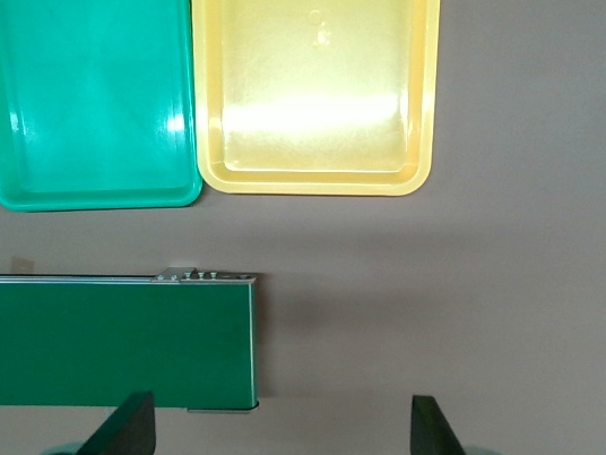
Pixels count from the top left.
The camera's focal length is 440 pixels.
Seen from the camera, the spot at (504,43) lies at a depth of 49.4 centimeters.
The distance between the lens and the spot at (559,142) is 50.5 centimeters.
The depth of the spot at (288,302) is 55.1 centimeters.
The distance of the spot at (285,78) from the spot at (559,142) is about 32.8 centimeters.
